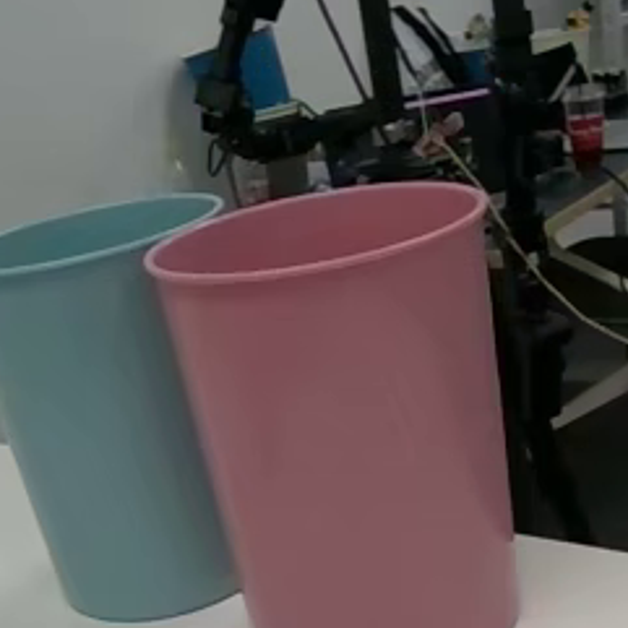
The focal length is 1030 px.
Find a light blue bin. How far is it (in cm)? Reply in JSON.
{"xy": [76, 347], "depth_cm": 53.8}
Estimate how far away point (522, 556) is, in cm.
61.1
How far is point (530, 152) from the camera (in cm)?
98.7
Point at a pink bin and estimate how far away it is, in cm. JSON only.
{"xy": [345, 399], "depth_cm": 44.1}
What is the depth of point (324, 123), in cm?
135.3
